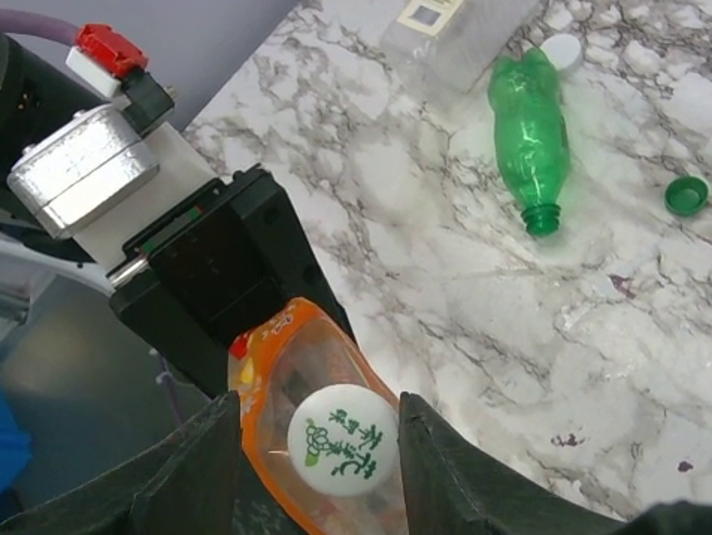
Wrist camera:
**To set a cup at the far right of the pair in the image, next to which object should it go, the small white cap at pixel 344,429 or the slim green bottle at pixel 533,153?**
the slim green bottle

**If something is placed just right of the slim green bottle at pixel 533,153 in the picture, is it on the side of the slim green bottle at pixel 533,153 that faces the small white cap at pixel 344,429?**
no

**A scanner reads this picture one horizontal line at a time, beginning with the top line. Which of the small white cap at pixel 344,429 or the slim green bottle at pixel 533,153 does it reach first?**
the slim green bottle

